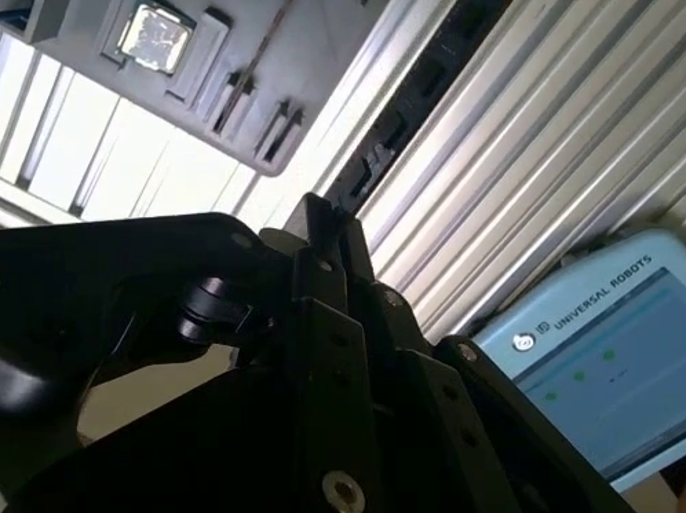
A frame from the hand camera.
the processor chip seen at (156, 37) physical width: 33mm
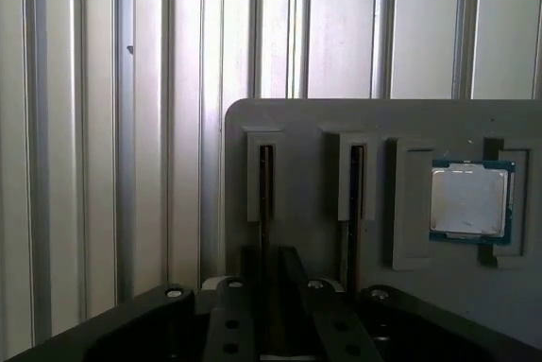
the small square chip seen at (471, 192) physical width: 33mm
